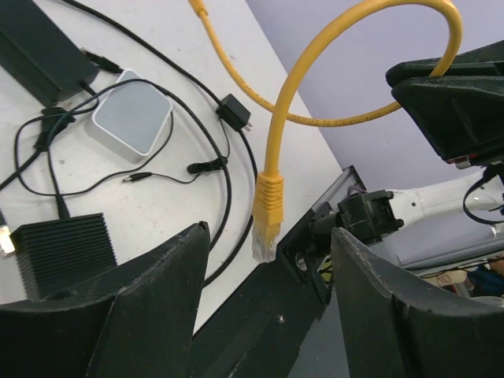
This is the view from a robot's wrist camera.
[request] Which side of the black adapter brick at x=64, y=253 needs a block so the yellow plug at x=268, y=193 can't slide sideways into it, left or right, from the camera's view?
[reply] right
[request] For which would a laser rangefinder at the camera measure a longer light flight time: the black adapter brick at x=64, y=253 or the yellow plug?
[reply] the black adapter brick
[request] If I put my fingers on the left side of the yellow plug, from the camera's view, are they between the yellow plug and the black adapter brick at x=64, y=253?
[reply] yes
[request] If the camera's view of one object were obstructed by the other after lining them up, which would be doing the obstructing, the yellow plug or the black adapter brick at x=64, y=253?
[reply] the yellow plug
